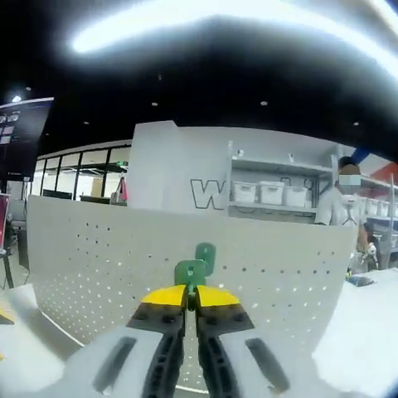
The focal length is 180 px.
Give me the depth of the spot at pixel 177,299. Round it. -> 8 centimetres
Tell me if the green hook at 192,269 is beyond 20 centimetres from the camera. -> nope
Which has the larger depth value, the spot at pixel 333,141 or the white perforated board at 119,257? -> the spot at pixel 333,141
What distance is the spot at pixel 188,145 from the camera at? Round it. -> 280 centimetres
Figure out the depth difference between the spot at pixel 164,191 and the closer spot at pixel 78,218
Round it. -> 249 centimetres
